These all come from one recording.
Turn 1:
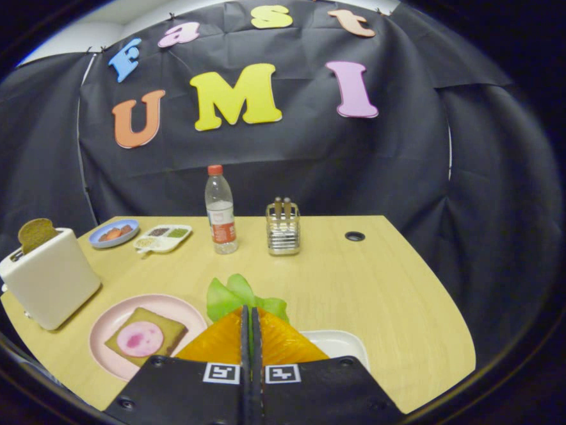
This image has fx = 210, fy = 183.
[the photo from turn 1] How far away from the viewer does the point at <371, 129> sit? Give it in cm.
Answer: The z-distance from the camera to the point at <371, 129> is 69.0 cm.
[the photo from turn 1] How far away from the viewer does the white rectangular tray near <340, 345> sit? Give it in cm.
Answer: The white rectangular tray near <340, 345> sits 21.3 cm from the camera.
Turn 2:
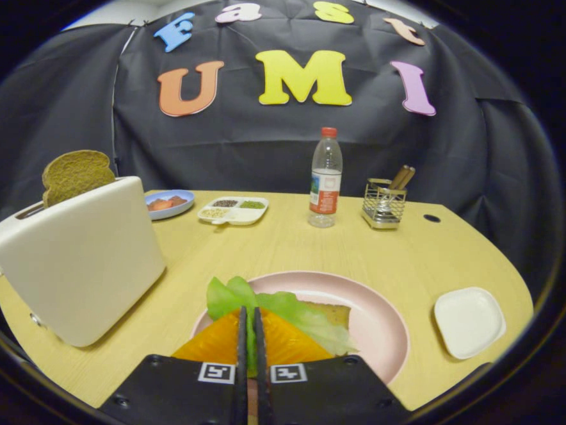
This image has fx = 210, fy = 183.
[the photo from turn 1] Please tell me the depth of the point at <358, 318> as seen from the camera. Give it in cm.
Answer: The camera depth at the point at <358, 318> is 26.7 cm.
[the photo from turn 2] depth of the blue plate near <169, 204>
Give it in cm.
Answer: The distance between the lens and the blue plate near <169, 204> is 50.8 cm.
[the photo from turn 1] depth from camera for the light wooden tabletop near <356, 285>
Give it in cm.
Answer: Measured from the camera, the light wooden tabletop near <356, 285> is 35.0 cm away.
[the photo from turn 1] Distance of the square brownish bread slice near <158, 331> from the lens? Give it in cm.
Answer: Looking through the camera, the square brownish bread slice near <158, 331> is about 19.9 cm away.
